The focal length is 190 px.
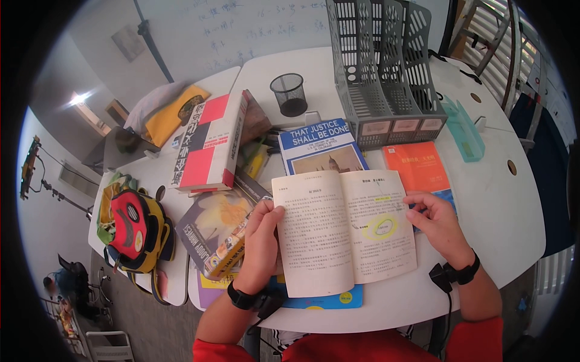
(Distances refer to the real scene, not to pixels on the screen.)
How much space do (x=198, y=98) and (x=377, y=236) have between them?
0.65 m

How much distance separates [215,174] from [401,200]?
0.37 metres

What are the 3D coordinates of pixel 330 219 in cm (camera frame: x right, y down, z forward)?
(4.9, 5.3, 28.9)

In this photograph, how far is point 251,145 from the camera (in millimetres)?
479

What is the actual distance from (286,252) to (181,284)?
339mm

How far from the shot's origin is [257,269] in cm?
25.2

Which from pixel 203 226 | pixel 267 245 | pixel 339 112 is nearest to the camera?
pixel 267 245

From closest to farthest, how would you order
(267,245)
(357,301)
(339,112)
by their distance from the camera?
(267,245)
(357,301)
(339,112)

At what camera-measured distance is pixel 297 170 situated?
387 mm

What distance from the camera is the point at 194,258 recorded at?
0.32 m

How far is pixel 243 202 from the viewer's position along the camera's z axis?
35.1 centimetres

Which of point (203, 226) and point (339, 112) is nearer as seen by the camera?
point (203, 226)

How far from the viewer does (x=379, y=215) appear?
0.31 m

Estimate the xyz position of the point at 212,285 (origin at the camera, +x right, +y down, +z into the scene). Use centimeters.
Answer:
(-19.7, 22.8, 34.7)

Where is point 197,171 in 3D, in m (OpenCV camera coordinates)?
(-0.219, -0.033, 0.356)

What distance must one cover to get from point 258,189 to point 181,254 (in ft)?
0.95

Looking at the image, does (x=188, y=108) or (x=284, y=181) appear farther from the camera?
(x=188, y=108)

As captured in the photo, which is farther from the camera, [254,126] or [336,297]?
[254,126]

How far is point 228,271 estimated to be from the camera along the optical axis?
341 millimetres

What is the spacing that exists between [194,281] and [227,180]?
10.78 inches

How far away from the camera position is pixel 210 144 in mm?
381

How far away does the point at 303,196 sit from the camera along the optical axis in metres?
0.30

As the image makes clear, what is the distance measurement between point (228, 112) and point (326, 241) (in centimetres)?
36.9
